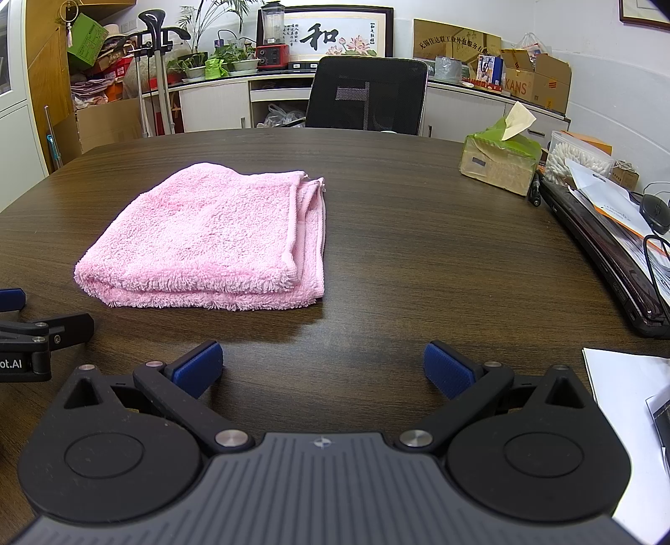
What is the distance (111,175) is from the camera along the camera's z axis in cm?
38.7

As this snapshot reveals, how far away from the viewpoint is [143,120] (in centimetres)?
133.5

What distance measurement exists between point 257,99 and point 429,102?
0.835 meters

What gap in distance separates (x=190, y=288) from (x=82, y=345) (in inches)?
3.40

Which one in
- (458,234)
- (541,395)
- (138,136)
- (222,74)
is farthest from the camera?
(138,136)

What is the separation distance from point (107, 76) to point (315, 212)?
2356mm

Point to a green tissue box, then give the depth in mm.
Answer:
(498, 159), 319 mm

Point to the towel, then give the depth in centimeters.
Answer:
[210, 239], 18.9 centimeters

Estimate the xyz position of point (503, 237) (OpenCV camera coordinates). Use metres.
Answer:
(0.158, -0.033, 0.246)

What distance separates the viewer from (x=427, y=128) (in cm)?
135.0

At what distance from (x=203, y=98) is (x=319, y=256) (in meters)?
1.597

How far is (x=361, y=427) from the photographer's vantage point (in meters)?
0.124

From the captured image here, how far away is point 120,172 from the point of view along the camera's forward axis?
39.5 centimetres

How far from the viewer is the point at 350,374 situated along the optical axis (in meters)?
0.146

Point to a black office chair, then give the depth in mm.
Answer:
(369, 97), 953 mm

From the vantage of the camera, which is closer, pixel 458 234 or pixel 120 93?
pixel 458 234

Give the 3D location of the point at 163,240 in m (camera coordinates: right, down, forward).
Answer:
(-0.107, -0.022, 0.186)

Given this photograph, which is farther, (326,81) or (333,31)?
(333,31)

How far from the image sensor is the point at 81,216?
0.286m

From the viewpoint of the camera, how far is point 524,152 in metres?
0.297
